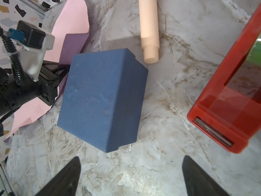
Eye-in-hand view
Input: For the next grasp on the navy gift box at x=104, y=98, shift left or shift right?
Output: left
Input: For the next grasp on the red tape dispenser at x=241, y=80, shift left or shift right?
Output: right
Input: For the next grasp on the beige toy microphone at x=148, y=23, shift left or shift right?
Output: right
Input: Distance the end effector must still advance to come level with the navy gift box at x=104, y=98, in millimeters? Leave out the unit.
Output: 85
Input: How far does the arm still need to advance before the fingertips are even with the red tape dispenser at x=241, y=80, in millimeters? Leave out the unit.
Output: 33
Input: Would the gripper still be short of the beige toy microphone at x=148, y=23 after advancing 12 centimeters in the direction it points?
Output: Yes
